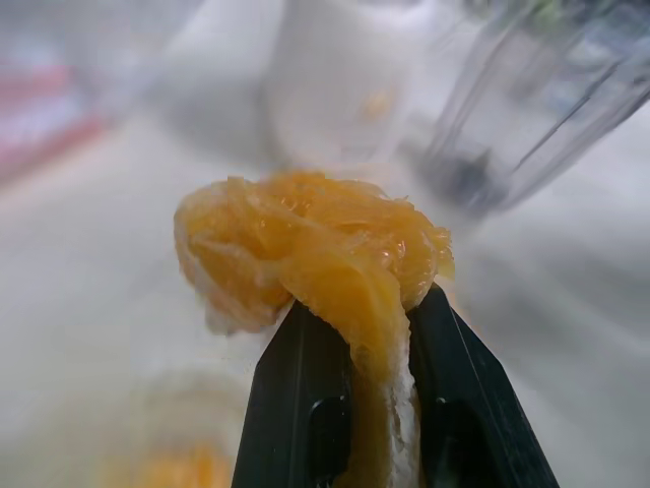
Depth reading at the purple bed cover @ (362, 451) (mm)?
Not in this picture

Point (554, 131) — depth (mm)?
About 264 millimetres

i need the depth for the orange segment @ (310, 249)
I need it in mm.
About 71 millimetres

